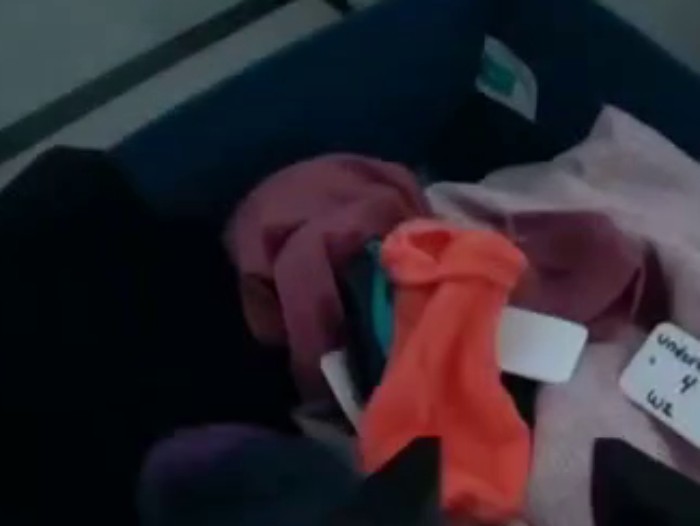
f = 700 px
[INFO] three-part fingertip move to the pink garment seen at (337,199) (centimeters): left 5.9, up 1.6 and forward 19.2
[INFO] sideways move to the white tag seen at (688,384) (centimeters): right 7.9
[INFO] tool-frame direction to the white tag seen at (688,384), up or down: down
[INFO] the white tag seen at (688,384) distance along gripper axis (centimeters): 15.2
